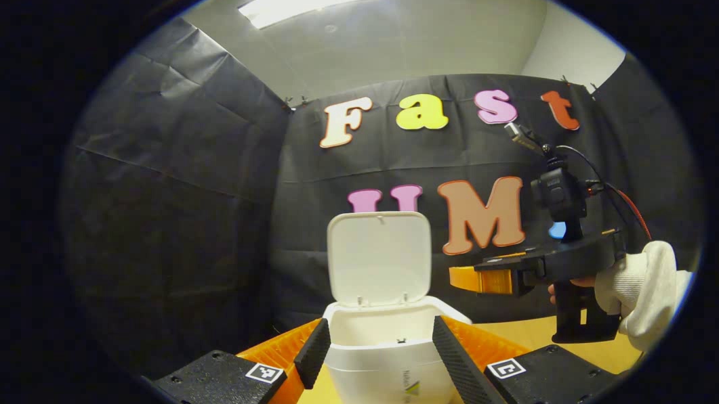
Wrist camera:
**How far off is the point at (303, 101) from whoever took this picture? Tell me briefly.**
Looks like 111.2 cm.

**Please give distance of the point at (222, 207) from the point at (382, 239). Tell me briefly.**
About 61.3 cm.

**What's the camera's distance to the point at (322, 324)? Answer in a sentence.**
It's roughly 12.5 cm from the lens.

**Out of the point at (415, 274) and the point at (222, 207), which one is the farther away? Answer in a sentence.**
I'd go with the point at (222, 207).

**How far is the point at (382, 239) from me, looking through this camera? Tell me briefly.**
Estimated at 35.6 cm.

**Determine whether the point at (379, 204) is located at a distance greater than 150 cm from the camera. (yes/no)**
no

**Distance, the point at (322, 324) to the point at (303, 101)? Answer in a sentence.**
It's about 129.3 cm.

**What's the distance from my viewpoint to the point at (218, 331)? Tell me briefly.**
50.5 cm, roughly.

